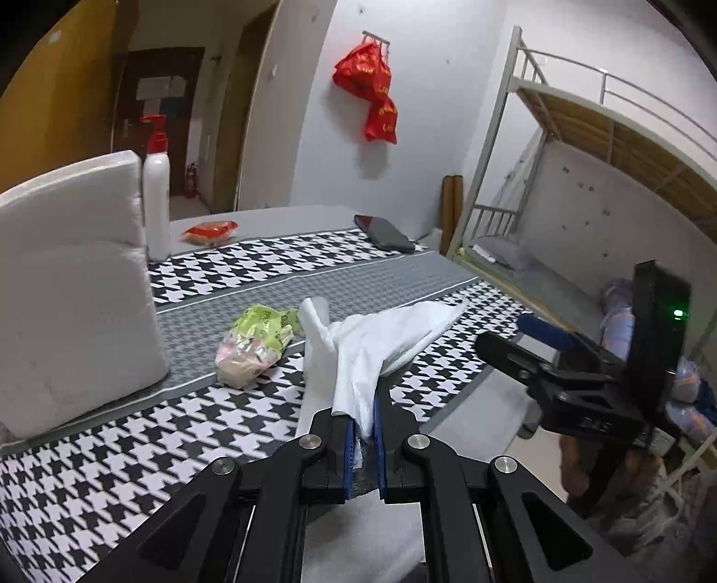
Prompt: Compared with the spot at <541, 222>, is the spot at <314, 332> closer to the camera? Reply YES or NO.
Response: YES

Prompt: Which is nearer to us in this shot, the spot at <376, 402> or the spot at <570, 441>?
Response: spot at <376, 402>

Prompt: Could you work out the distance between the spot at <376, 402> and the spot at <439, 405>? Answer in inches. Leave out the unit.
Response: 5.8

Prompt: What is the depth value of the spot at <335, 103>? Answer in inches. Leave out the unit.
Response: 48.8

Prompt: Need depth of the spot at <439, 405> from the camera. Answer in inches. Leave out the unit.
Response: 8.7

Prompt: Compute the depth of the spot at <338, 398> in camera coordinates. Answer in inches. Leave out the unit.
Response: 3.9

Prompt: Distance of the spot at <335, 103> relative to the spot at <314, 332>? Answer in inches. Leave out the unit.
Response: 58.6

